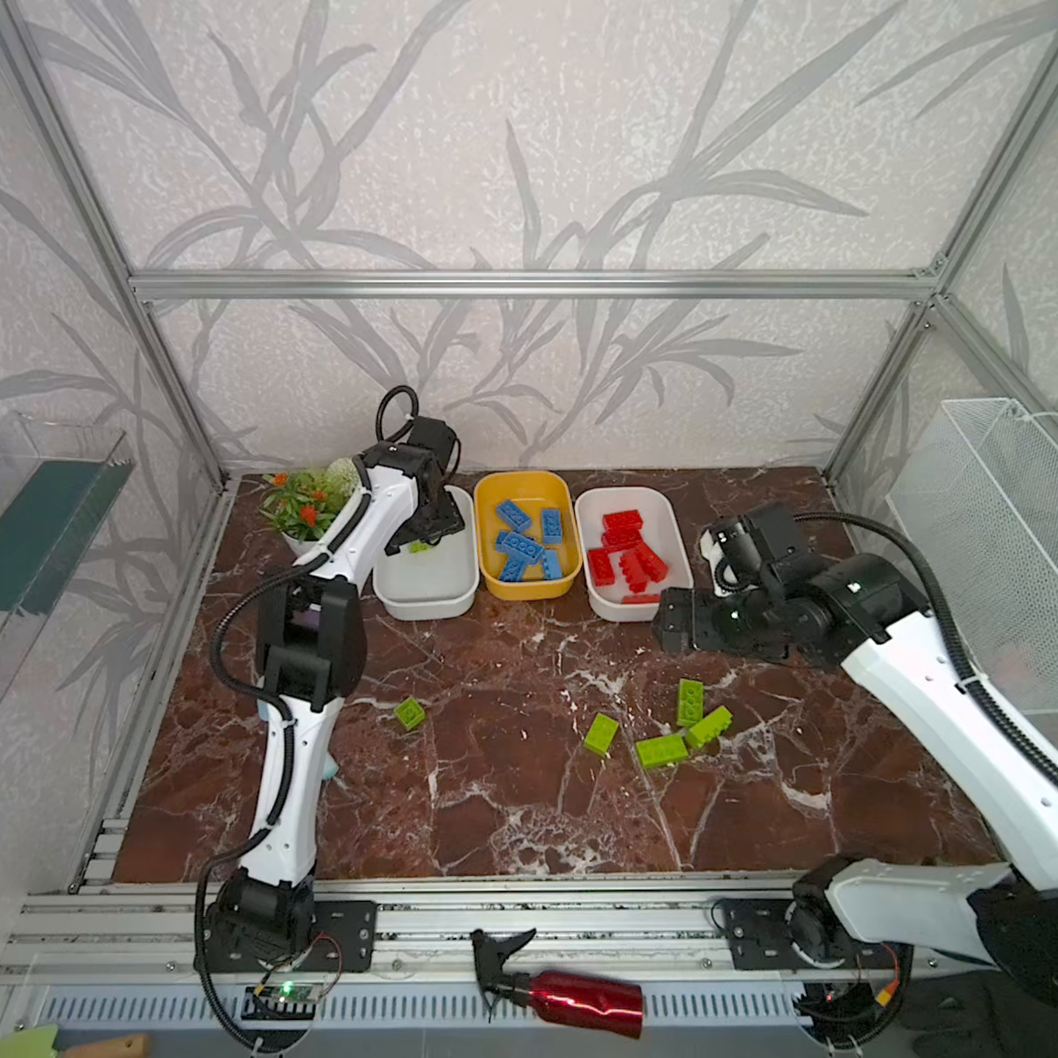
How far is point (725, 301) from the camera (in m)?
1.016
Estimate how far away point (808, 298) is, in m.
1.012
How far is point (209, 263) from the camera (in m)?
0.949
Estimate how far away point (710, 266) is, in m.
0.966
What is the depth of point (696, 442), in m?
1.230
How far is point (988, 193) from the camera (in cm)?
85.1
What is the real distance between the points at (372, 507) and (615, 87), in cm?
59.4
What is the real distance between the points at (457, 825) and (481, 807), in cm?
3.9
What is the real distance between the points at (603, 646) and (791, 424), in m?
0.567
